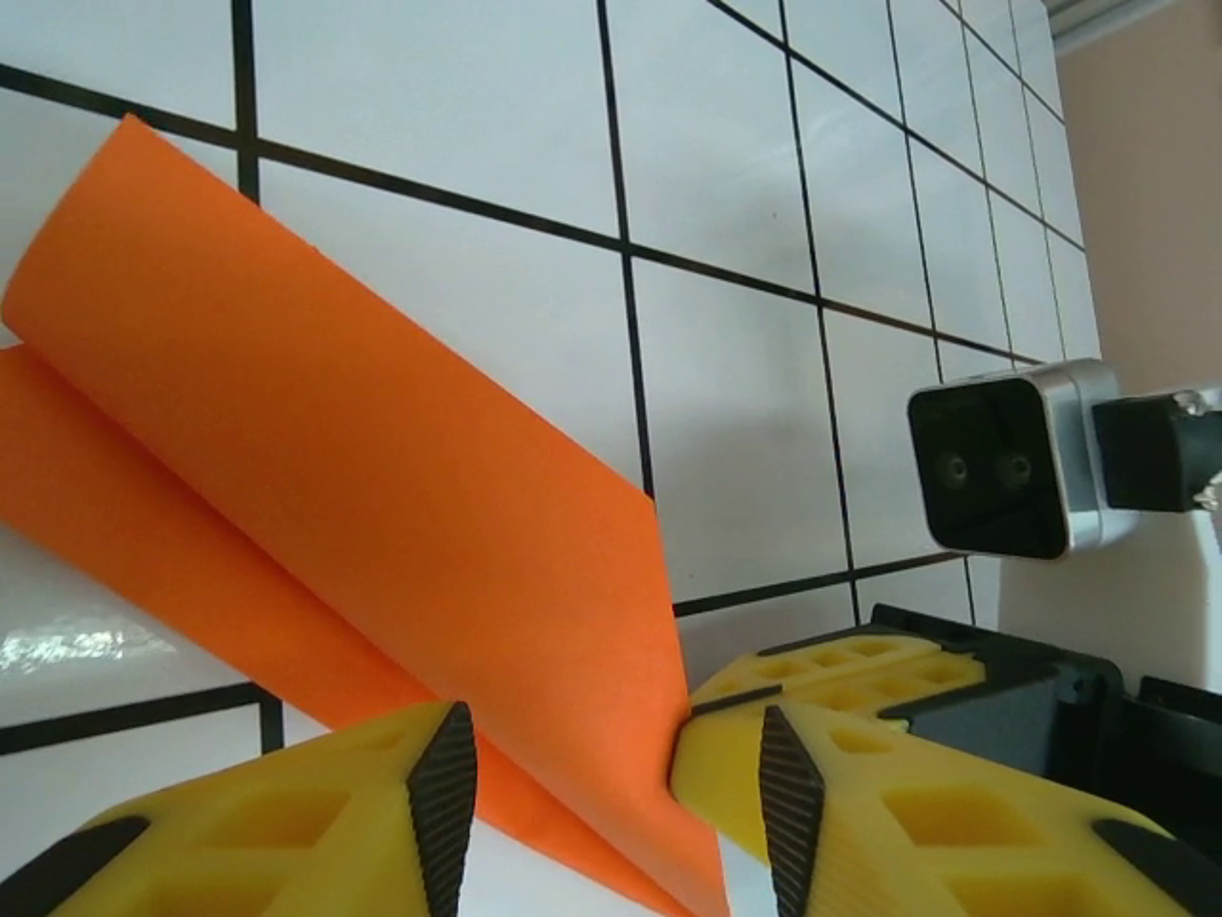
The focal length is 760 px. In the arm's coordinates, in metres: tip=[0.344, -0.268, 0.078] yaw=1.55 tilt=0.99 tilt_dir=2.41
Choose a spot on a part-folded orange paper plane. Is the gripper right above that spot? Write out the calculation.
Part-folded orange paper plane: pixel (235, 438)
Going straight down, the gripper lands at: (375, 705)
Gap right in the image ≈ -0.033 m
Gap up in the image ≈ 0.042 m
Image right, in the arm's axes = (cos(yaw), sin(yaw)) = (cos(1.55), sin(1.55)) = (0.021, 1.000)
Image up, in the arm's axes = (-sin(yaw), cos(yaw)) = (-1.000, 0.021)
Move = gap right * image right + gap up * image up = -0.033 * (0.021, 1.000) + 0.042 * (-1.000, 0.021) = (-0.043, -0.032) m
Target = tip + move = (0.344, -0.268) + (-0.043, -0.032) = (0.301, -0.300) m
Distance to move = sqrt((-0.043)^2 + (-0.032)^2) = 0.054 m
Lined up (within 0.02 m)? 0.054 >= 0.02, so no
